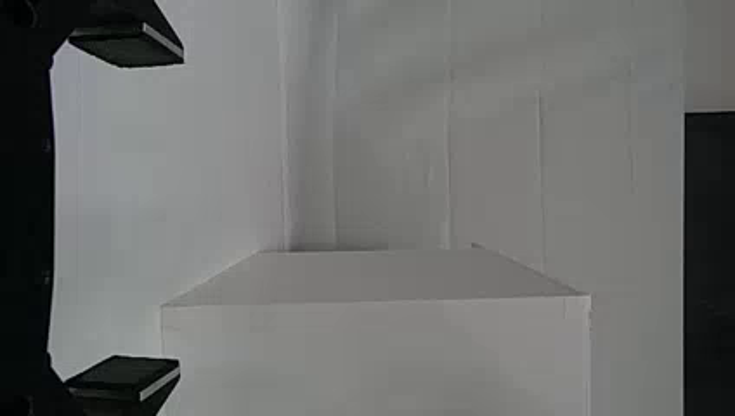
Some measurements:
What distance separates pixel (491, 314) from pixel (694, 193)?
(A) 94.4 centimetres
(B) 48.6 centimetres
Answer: A
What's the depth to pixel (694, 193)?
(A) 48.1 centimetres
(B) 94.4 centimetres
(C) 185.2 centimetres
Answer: B
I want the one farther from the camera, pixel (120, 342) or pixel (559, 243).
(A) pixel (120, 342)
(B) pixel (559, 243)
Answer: B
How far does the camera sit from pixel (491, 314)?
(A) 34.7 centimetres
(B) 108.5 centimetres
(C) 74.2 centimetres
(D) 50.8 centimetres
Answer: A
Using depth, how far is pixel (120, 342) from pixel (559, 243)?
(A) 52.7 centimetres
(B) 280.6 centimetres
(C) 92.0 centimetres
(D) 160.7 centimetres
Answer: C
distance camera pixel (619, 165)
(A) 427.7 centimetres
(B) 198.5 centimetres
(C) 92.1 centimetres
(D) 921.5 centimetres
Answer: C
